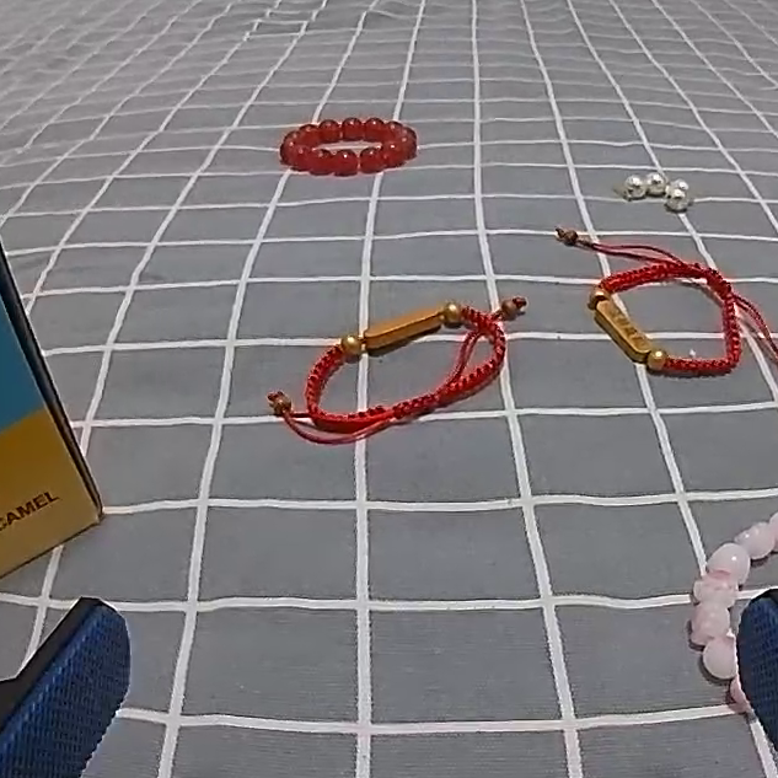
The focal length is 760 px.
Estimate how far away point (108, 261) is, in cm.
31.7
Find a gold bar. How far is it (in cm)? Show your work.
Position in the image: (406, 328)
Opposite edges: (365, 345), (443, 313)
Size in the image = √((443 - 365)² + (345 - 313)²) = 84 px
Real size ≈ 3.1 cm
Depth = focal length · real size / size in the image = 760 · 3.1 / 84 = 28.0 cm
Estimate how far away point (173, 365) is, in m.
0.270
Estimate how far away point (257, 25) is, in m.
0.621
